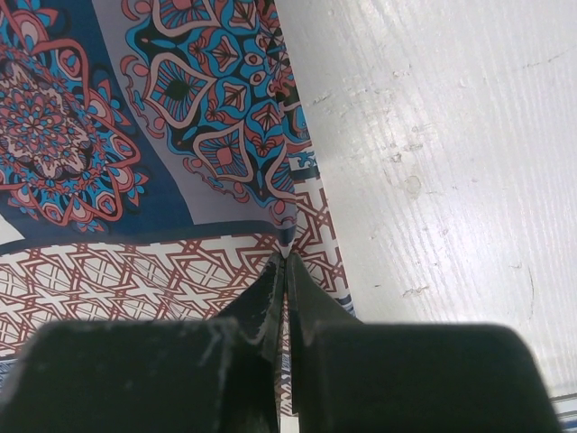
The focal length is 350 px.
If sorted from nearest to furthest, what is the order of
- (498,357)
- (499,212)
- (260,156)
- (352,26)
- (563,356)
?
(498,357) → (352,26) → (260,156) → (499,212) → (563,356)

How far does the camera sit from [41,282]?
0.692 ft

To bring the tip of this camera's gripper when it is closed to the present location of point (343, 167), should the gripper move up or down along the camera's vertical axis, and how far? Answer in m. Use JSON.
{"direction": "up", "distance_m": 0.043}

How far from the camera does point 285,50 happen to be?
143 mm

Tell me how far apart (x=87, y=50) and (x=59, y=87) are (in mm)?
22

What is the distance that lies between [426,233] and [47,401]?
0.190 m

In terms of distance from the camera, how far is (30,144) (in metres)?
0.164

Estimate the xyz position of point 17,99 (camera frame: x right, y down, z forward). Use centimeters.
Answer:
(-12.0, -5.2, 15.2)

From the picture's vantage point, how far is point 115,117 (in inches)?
6.13

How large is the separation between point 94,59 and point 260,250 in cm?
11.5

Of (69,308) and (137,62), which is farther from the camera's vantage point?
(69,308)

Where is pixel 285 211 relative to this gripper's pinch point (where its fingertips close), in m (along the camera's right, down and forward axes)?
(-0.001, -0.021, 0.028)

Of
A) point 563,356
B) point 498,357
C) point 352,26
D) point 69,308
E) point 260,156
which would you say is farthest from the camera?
point 563,356

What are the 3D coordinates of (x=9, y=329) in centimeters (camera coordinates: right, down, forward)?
(-18.6, 7.3, 23.0)

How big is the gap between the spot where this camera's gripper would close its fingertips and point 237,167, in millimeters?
51

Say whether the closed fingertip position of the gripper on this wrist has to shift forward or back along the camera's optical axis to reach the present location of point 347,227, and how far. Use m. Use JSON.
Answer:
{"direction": "forward", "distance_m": 0.043}

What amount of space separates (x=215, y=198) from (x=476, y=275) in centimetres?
16.0

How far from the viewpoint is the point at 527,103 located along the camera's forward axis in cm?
15.3

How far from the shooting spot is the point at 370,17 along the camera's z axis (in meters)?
0.136

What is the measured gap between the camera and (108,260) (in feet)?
0.659

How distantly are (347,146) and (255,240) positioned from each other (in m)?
0.069

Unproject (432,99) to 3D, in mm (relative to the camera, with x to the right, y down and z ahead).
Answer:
(63, -52, 153)

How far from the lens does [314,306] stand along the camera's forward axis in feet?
0.290

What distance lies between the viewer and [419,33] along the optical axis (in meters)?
0.139

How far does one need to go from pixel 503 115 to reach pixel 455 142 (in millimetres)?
22

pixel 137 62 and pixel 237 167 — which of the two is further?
pixel 237 167
